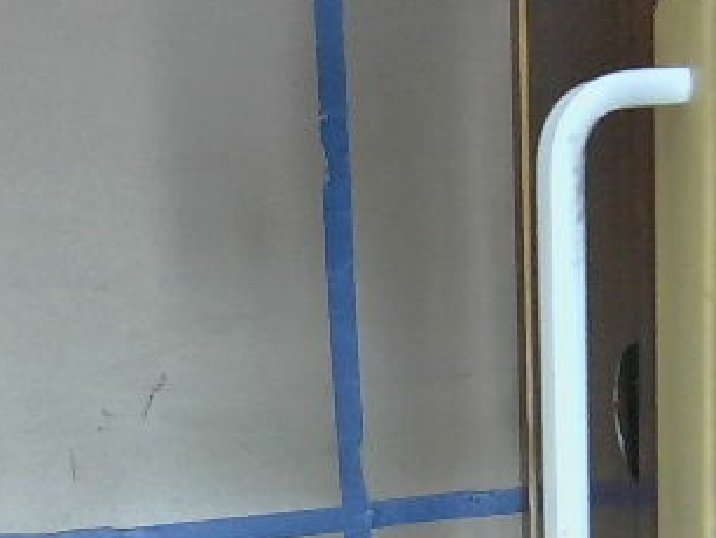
what is distance of point (19, 211) to the camera
Round it.
Answer: 37 cm
I want the depth gap: how far behind point (663, 225) is point (66, 501)? Round it.
Answer: 14 cm
Tell me the distance from the viewpoint to point (534, 10). Round it.
Answer: 36 cm
What's the distance from my viewpoint to point (368, 529)? Round it.
Answer: 40 cm
what depth is point (441, 363) at
Round it.
Answer: 40 cm
Between point (534, 10) and point (441, 363), how far is it? Round it.
Answer: 13 cm
Point (326, 125) — depth? Round it.
Answer: 38 cm
